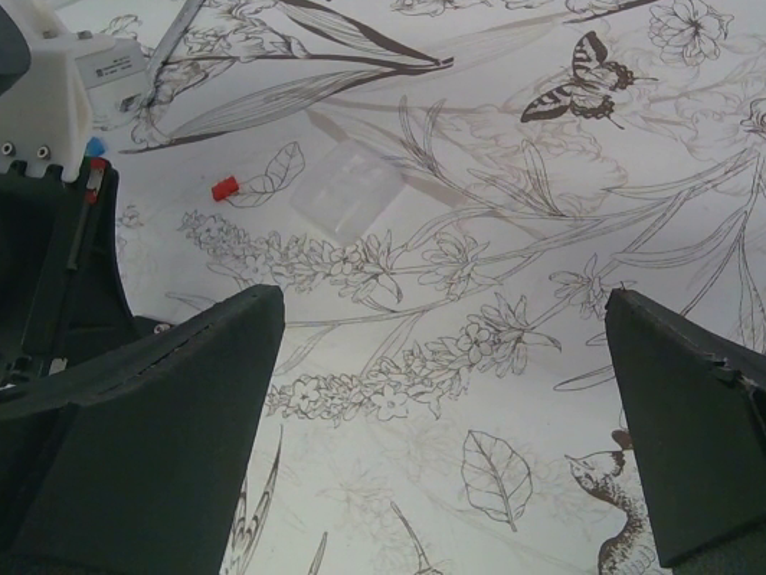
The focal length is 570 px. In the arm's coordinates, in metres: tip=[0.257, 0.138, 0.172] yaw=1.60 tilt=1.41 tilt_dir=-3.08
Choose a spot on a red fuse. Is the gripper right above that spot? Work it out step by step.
Red fuse: pixel (228, 186)
Spot straight below the gripper: (511, 429)
Offset right in the image ≈ -0.192 m
Offset up in the image ≈ 0.173 m
Image right, in the arm's axes = (cos(yaw), sin(yaw)) = (cos(1.60), sin(1.60)) = (-0.029, 1.000)
Image up, in the arm's axes = (-sin(yaw), cos(yaw)) = (-1.000, -0.029)
Move = offset right × image right + offset up × image up = -0.192 × (-0.029, 1.000) + 0.173 × (-1.000, -0.029) = (-0.167, -0.197) m
New position = tip + move = (0.257, 0.138) + (-0.167, -0.197) = (0.090, -0.059) m
Distance to move = √((-0.167)² + (-0.197)²) = 0.258 m
Lined up (within 0.02 m)? 0.258 ≥ 0.02, so no
